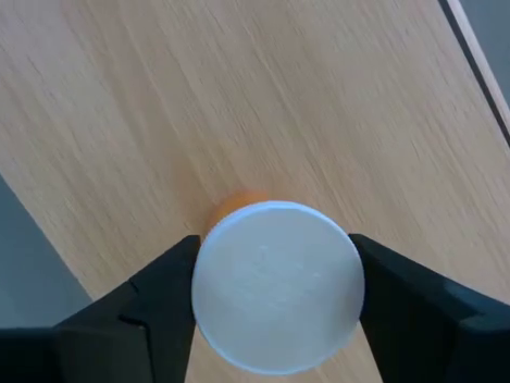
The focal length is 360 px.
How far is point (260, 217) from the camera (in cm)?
8.5
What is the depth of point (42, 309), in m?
0.19
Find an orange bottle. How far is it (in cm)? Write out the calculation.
Pixel: (276, 285)
Endpoints: (194, 269), (361, 306)
Apparent span = √((361 - 194)² + (306 - 269)²) = 171 px
Actual span ≈ 4.3 cm
Depth = focal length · actual span / apparent span = 360 · 4.3 / 171 = 9.1 cm
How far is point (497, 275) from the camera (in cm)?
16.9
